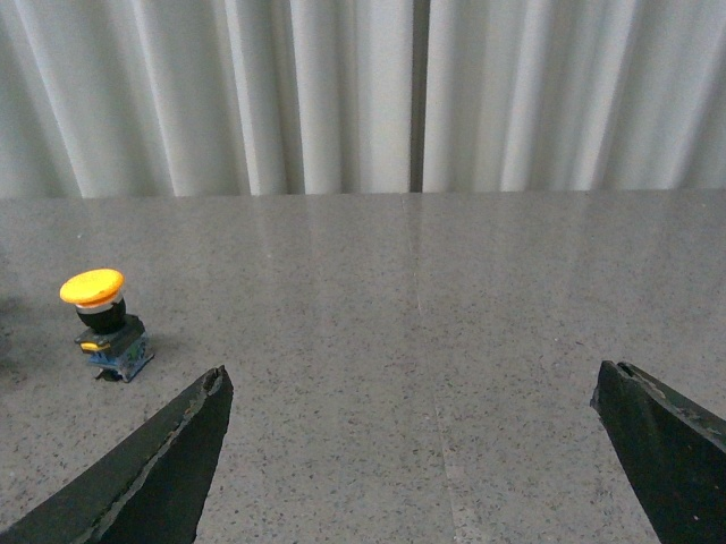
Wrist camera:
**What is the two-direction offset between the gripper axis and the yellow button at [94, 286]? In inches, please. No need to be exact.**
Shift 7 inches left and 3 inches down.

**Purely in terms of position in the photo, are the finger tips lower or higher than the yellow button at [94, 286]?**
The finger tips are lower in the photo.

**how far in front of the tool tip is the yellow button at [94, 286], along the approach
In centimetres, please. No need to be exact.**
It's 18 centimetres.

